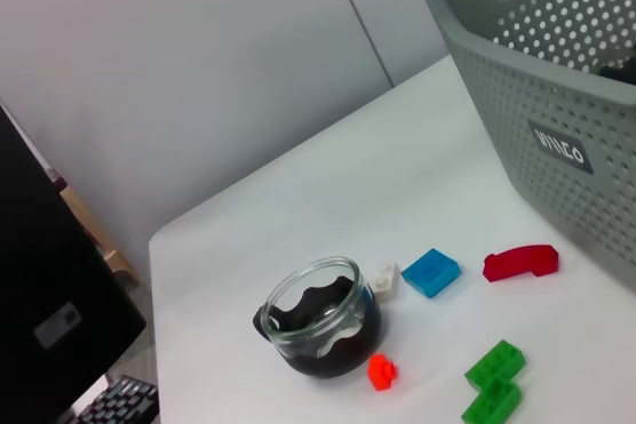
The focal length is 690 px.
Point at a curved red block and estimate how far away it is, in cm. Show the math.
Pixel: (521, 263)
Endpoints: (484, 266), (558, 257)
Span in pixels = sqrt((558 - 484)**2 + (266 - 257)**2) = 75 px
Real span ~ 5.0 cm
Distance = focal length * real span / span in pixels = 690 * 5.0 / 75 = 46.0 cm
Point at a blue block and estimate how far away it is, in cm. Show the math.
Pixel: (431, 272)
Endpoints: (414, 287), (450, 258)
Span in pixels = sqrt((450 - 414)**2 + (287 - 258)**2) = 46 px
Real span ~ 3.4 cm
Distance = focal length * real span / span in pixels = 690 * 3.4 / 46 = 51.0 cm
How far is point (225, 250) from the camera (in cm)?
70.0
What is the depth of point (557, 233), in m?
0.49
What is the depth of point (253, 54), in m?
0.83
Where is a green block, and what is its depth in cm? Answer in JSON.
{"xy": [494, 400], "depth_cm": 38.2}
